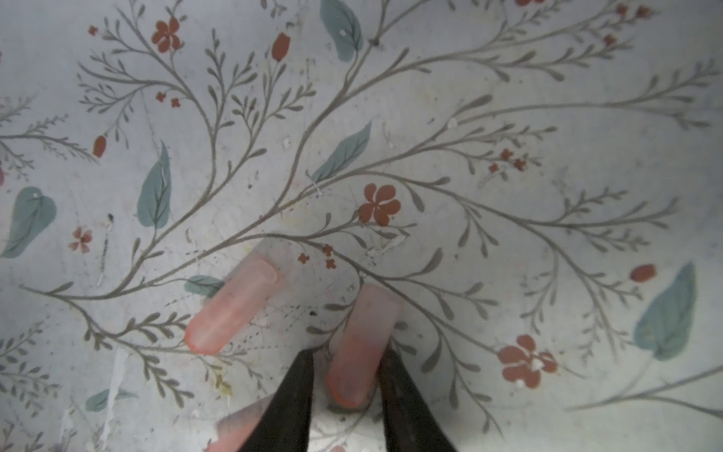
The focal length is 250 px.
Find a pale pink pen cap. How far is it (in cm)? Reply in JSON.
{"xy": [377, 308], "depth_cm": 9.6}
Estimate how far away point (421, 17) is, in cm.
9.3
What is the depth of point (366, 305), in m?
0.096
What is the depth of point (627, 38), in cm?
8.7
